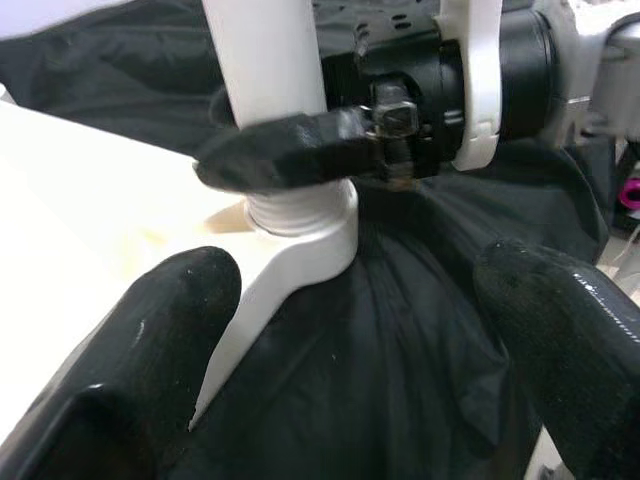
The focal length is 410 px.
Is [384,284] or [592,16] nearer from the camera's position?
[592,16]

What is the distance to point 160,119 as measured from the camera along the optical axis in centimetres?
31.1

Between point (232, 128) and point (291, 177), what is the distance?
3.8cm

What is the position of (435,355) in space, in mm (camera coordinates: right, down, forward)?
(46, 47, 166)

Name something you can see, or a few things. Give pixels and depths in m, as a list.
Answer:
- corner socket (301, 215): 0.175 m

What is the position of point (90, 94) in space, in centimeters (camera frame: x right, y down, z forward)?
(-19.6, -12.3, 33.3)

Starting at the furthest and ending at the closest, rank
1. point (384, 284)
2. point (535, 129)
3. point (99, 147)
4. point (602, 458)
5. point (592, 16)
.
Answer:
point (99, 147) > point (384, 284) > point (535, 129) > point (592, 16) > point (602, 458)

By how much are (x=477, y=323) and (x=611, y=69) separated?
10.7cm

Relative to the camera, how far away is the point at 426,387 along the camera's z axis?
0.518 feet

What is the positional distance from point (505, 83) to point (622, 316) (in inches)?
3.98

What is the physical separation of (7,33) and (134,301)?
519 mm

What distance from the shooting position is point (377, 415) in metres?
0.150

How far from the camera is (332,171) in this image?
0.144 metres

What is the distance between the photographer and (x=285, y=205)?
0.562 ft

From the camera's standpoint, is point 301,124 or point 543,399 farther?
point 301,124

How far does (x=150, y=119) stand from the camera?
0.313 meters

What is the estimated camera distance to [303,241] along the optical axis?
0.181 meters

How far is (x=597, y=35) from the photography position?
12.6cm
